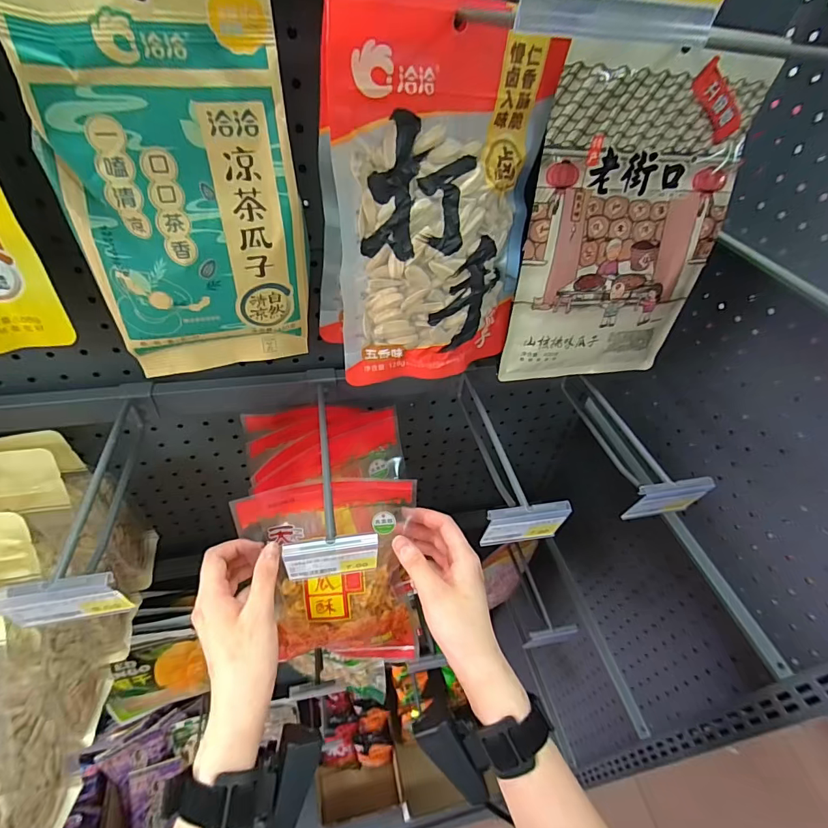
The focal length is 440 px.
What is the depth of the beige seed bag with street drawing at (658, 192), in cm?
34.9
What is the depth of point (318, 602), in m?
0.38
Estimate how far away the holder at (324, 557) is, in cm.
29.8
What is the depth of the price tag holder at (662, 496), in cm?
35.8
